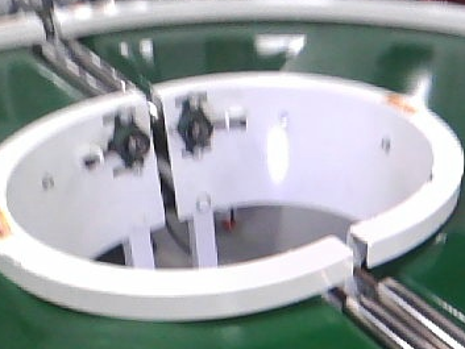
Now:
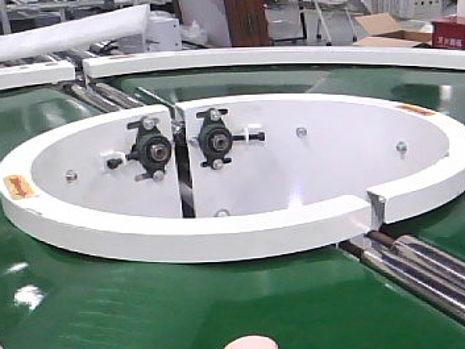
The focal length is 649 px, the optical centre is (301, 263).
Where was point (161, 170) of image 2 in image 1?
[139, 160]
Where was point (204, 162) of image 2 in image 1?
[184, 149]
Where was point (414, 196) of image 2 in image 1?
[397, 239]
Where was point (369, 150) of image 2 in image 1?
[353, 142]
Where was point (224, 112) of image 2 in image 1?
[203, 98]
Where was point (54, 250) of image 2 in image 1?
[35, 300]
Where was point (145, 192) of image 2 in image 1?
[124, 188]
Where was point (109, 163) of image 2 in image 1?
[86, 162]
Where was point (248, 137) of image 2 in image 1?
[228, 123]
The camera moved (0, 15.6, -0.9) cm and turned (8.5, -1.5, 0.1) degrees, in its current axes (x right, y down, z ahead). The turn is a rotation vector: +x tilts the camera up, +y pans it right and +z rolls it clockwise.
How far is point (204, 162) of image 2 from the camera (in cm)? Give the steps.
In image 1: (184, 149)
Lens distortion: small
With the camera's turn undone = (184, 149) rotated by (-8.5, 1.5, -0.1) degrees = (203, 247)
Shift in y = 247 - 162 = 85 px
Pixels from centre = 247 - 263 = -16 px
Depth = (focal length * move down - pixels from centre * move ahead) / shift = (649 * 15.6 - (-16) * (-0.9)) / 85 = (10124.4 - 14.4) / 85 = 10110 / 85 = 118.9 cm
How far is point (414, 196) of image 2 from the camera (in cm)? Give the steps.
In image 1: (397, 239)
Lens distortion: small
With the camera's turn undone = (397, 239) rotated by (-8.5, 1.5, -0.1) degrees = (415, 336)
Shift in y = 336 - 196 = 140 px
Pixels from centre = 336 - 263 = 73 px
Depth = (focal length * move down - pixels from centre * move ahead) / shift = (649 * 15.6 - 73 * (-0.9)) / 140 = (10124.4 - (-65.7)) / 140 = 10190.1 / 140 = 72.8 cm
